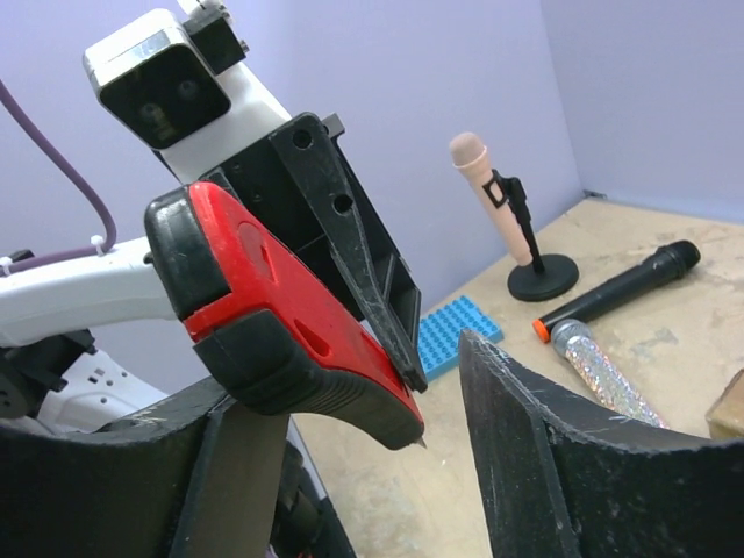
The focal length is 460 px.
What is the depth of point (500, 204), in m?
0.659
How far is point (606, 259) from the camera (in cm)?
73.7
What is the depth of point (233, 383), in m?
0.076
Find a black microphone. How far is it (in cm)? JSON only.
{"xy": [675, 258], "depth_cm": 61.0}
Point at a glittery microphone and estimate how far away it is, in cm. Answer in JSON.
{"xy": [572, 340], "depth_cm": 57.0}
